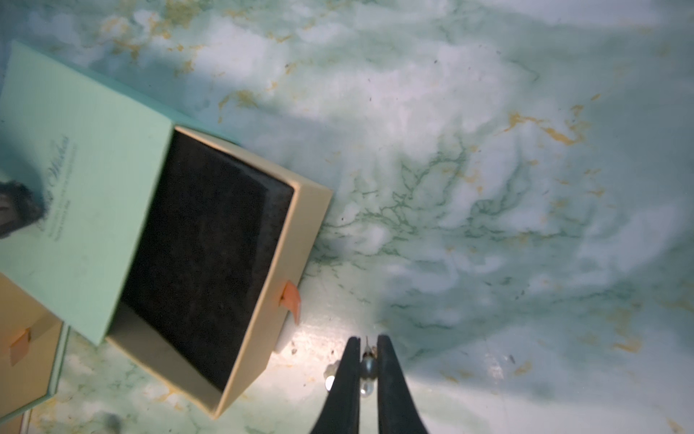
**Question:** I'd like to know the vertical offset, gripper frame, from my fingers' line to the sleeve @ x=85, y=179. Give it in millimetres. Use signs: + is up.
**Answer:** +56

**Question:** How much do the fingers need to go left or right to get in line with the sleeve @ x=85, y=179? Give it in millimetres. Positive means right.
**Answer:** -111

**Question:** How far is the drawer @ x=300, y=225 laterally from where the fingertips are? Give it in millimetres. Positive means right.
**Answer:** -23

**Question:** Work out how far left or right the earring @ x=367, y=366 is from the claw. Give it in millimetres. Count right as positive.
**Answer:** +2

